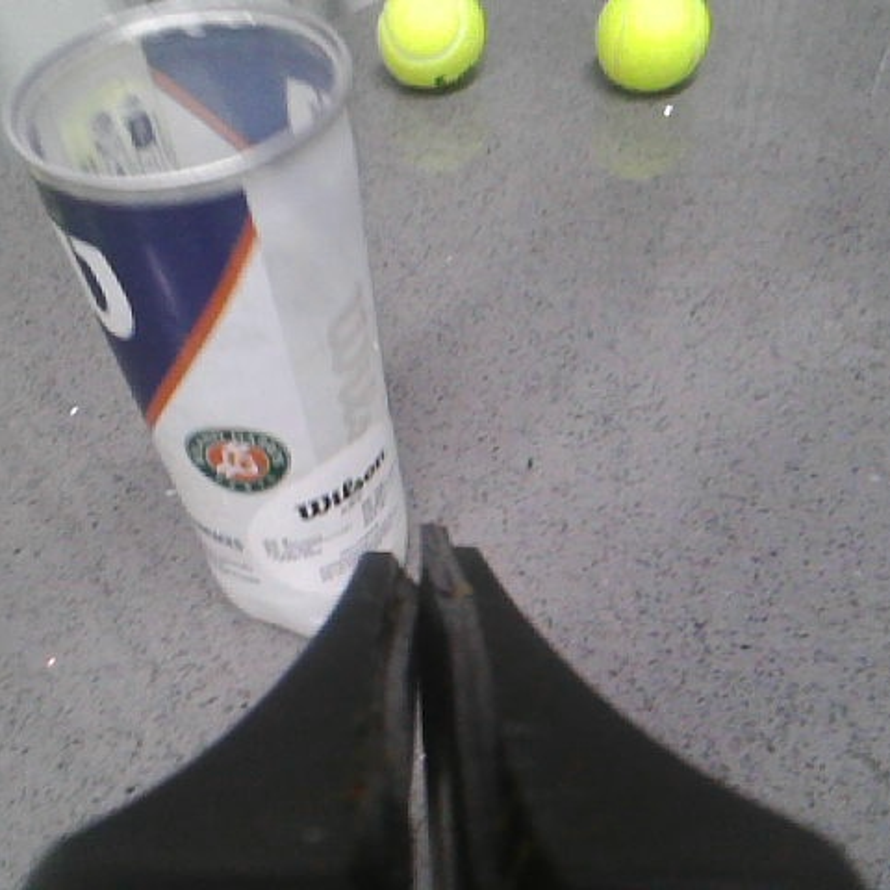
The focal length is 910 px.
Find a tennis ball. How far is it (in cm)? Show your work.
Location: (649, 41)
Endpoints: (597, 46), (707, 46)
Size in pixels = 707 - 597 = 110 px
True size: about 6.5 cm
Depth = focal length * true size / size in pixels = 910 * 6.5 / 110 = 53.8 cm
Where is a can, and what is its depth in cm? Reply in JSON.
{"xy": [184, 143], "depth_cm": 24.6}
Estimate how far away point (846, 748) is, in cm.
29.2
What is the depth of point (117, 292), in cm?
20.8
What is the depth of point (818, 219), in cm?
47.2
